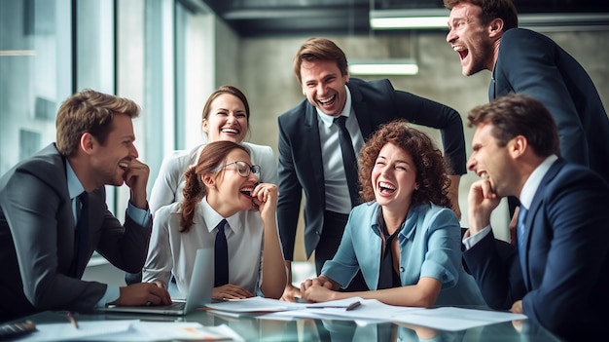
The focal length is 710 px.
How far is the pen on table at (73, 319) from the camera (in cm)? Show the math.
Edge pixels: (67, 312), (78, 328)
Actual span ≈ 4.9 cm
Apparent span = √((78 - 67)² + (328 - 312)²) = 19 px
Depth = focal length × actual span / apparent span = 710 × 4.9 / 19 = 183.1 cm
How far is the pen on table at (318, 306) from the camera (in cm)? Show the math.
Edge pixels: (307, 308), (361, 303)
Actual span ≈ 16.0 cm
Apparent span = √((361 - 307)² + (308 - 303)²) = 54 px
Depth = focal length × actual span / apparent span = 710 × 16.0 / 54 = 210.4 cm
